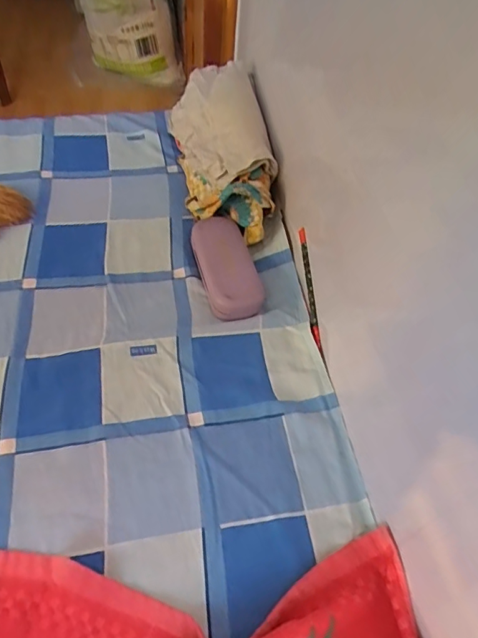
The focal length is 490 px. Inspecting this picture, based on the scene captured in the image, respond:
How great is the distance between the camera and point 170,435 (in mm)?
511

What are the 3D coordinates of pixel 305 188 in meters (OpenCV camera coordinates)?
(0.090, -0.176, 0.658)

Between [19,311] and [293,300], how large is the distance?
336 millimetres

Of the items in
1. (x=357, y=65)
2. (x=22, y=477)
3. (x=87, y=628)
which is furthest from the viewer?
(x=357, y=65)

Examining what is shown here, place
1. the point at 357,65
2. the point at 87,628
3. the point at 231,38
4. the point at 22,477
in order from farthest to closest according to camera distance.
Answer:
the point at 231,38 → the point at 357,65 → the point at 22,477 → the point at 87,628

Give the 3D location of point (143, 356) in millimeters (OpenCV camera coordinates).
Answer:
(-112, 43, 570)

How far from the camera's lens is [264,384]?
55.9 centimetres

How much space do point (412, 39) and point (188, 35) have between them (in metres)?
1.172

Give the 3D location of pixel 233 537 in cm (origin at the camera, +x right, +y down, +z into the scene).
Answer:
(-0.5, 20.4, 45.5)

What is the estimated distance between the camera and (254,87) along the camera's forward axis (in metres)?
0.722

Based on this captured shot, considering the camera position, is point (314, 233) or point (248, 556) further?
point (314, 233)

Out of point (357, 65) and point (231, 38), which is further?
point (231, 38)

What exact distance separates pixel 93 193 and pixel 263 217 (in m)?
0.254

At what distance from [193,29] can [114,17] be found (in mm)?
459

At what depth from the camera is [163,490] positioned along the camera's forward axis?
0.476 metres

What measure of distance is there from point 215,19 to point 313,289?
59.3 cm

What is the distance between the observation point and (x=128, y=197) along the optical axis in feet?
2.406

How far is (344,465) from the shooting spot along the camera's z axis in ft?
1.660

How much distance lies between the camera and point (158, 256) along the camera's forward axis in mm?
669

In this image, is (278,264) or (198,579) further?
(278,264)

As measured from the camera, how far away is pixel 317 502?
48.1cm

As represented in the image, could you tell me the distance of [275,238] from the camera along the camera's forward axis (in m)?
0.668

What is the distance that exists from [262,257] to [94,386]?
275 millimetres
